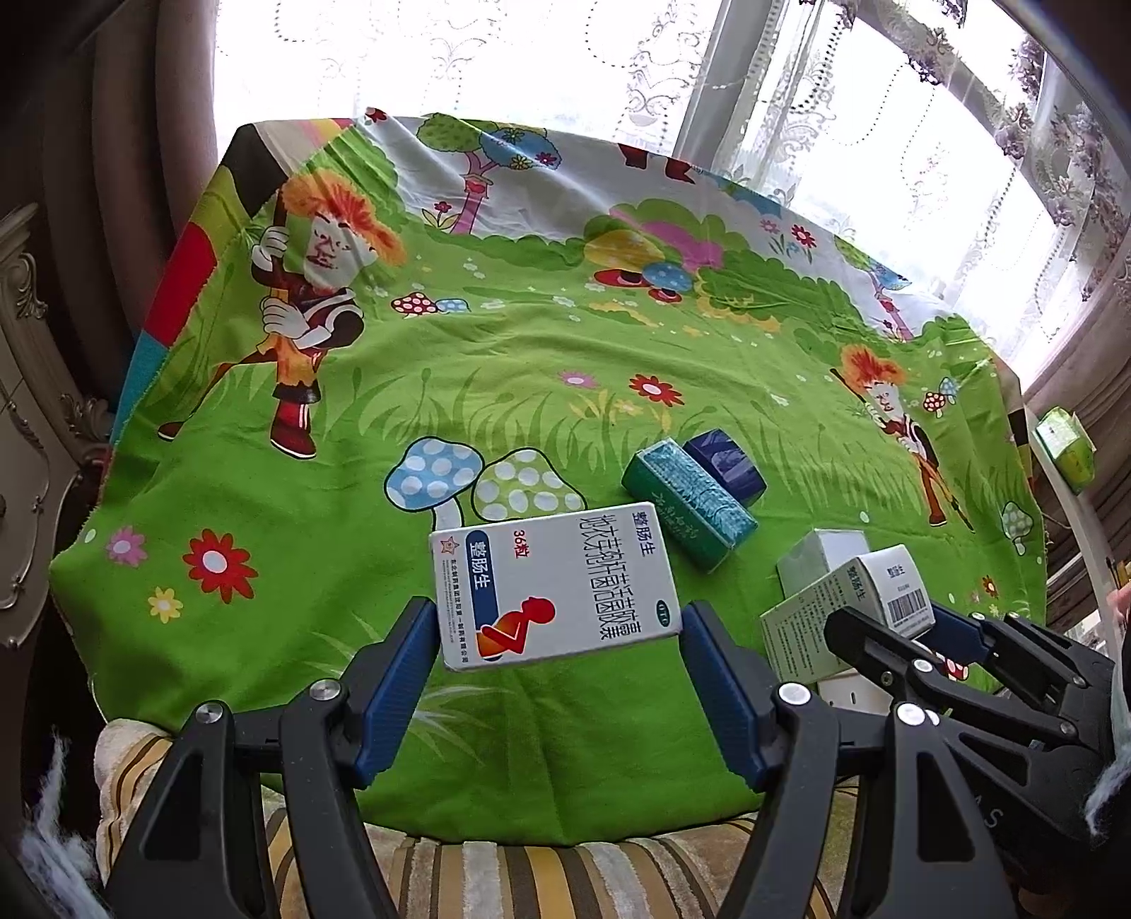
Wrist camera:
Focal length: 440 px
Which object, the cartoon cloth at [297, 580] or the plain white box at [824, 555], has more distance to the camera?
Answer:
plain white box
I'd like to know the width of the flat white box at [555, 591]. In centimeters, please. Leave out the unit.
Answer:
3.9
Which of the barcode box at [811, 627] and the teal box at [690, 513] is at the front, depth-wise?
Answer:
barcode box
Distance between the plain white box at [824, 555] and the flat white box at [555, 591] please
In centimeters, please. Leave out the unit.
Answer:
15.5
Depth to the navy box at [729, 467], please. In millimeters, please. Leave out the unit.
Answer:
235
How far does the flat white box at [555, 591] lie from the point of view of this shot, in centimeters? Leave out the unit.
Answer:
11.5
